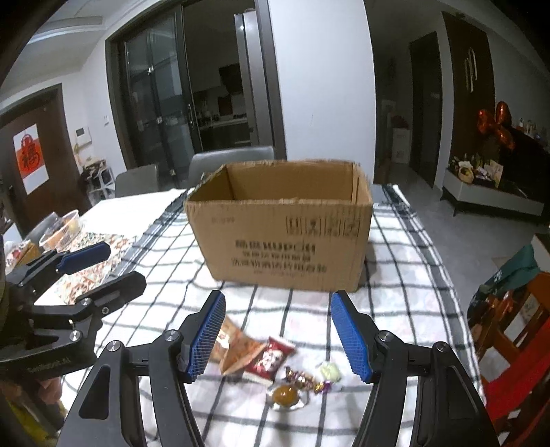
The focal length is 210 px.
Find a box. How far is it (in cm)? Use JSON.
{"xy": [282, 234], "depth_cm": 25.0}
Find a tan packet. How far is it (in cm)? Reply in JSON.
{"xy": [237, 351], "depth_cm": 21.6}
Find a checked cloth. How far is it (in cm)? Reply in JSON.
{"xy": [395, 282], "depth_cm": 29.8}
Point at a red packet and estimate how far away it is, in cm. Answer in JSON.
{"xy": [272, 359], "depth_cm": 21.2}
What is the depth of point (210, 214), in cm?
25.3
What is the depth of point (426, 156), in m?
2.251
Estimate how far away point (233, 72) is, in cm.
272.2
